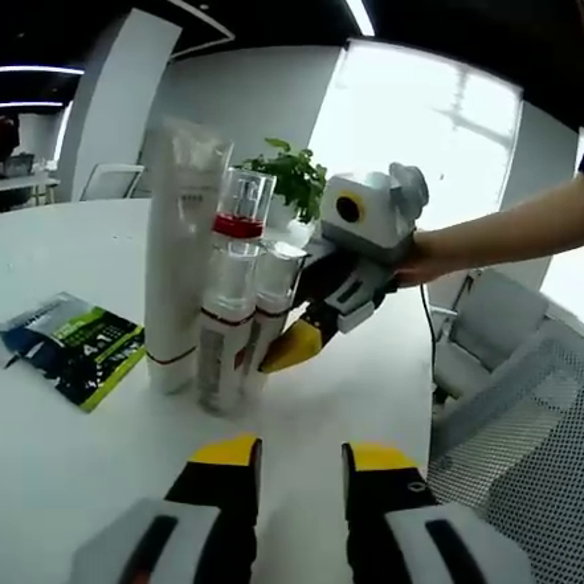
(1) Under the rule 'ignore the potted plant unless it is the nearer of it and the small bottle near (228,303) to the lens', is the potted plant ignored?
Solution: Yes.
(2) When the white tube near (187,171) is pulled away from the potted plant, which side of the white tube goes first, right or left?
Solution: Left.
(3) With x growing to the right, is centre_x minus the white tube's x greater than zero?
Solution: Yes.
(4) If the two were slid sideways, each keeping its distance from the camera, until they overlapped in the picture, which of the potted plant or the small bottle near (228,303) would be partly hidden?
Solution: The potted plant.
